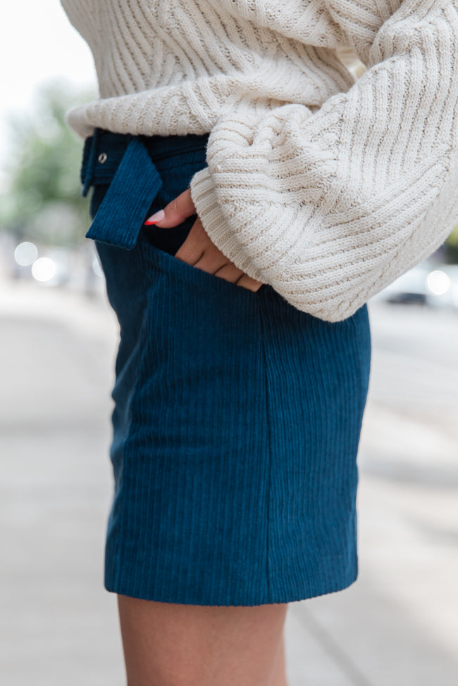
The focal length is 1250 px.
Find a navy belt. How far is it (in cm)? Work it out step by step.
Location: (125, 180)
Edges: (100, 240), (144, 136)
Span in the image = √((144 − 100)² + (240 − 136)²) = 113 px
Physical span ≈ 10.2 cm
Distance from the camera = focal length × physical span ÷ span in the image = 1250 × 10.2 ÷ 113 = 112.8 cm
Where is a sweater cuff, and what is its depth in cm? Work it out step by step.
Location: (220, 223)
Edges: (193, 176), (262, 282)
Span in the image = √((262 − 193)² + (282 − 176)²) = 126 px
Physical span ≈ 10.9 cm
Distance from the camera = focal length × physical span ÷ span in the image = 1250 × 10.9 ÷ 126 = 108.1 cm
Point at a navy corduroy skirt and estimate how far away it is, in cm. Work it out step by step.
Location: (225, 425)
Edges: (168, 140), (263, 601)
Span in the image = √((263 − 168)² + (601 − 140)²) = 471 px
Physical span ≈ 41.8 cm
Distance from the camera = focal length × physical span ÷ span in the image = 1250 × 41.8 ÷ 471 = 110.9 cm
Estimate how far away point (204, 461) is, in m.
1.10
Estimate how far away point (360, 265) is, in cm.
106.5
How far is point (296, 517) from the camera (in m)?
1.12
